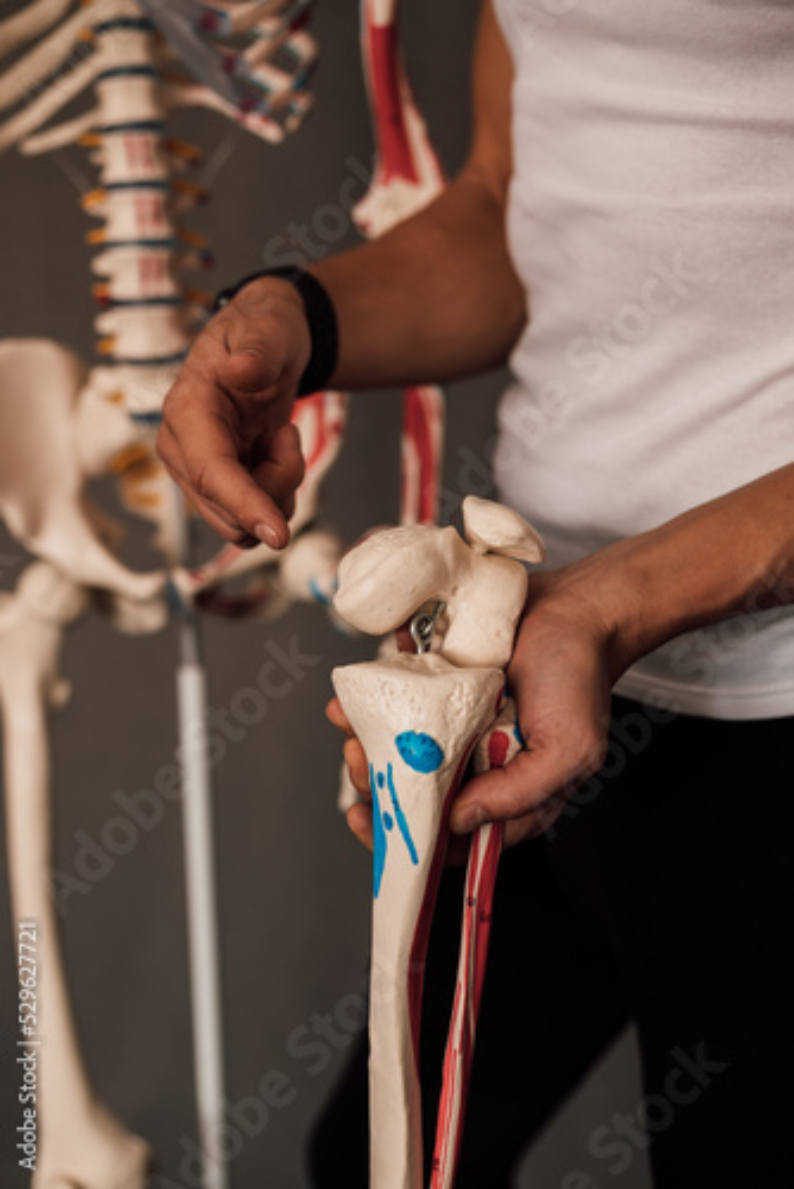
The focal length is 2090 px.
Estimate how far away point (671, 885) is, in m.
0.996
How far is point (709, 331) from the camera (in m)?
1.002
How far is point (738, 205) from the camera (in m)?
0.985
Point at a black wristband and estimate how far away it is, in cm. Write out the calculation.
Pixel: (314, 319)
Edges: (265, 269), (334, 372)
Size in the image = √((334 - 265)² + (372 - 269)²) = 124 px
Real size ≈ 6.5 cm
Depth = focal length · real size / size in the image = 2090 · 6.5 / 124 = 109.6 cm
